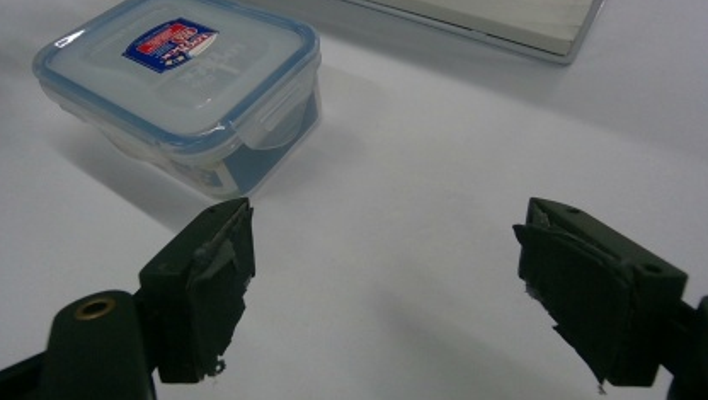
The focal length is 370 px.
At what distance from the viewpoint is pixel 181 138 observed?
14.0 cm

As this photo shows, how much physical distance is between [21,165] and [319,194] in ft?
0.570

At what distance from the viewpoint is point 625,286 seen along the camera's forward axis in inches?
2.51

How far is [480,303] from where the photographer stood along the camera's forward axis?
0.488 ft

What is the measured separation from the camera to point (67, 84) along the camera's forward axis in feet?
0.541

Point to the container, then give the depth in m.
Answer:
[181, 79], 0.159 m

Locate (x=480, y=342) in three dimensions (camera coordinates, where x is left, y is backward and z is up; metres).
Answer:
(-0.048, -0.141, -0.055)

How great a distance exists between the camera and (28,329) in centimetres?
15.6

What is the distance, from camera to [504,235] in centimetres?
16.5

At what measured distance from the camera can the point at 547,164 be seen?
18.4 cm

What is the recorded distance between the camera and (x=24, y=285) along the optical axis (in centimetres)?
16.7

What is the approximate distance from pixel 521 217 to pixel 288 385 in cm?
12.3

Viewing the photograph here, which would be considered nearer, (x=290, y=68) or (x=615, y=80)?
(x=290, y=68)

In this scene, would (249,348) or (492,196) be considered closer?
(249,348)

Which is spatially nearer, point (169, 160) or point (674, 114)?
point (169, 160)

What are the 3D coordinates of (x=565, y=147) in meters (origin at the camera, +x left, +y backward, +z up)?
(-0.109, -0.190, 0.027)

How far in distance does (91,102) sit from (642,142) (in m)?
0.262

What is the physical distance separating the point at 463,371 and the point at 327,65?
193 millimetres
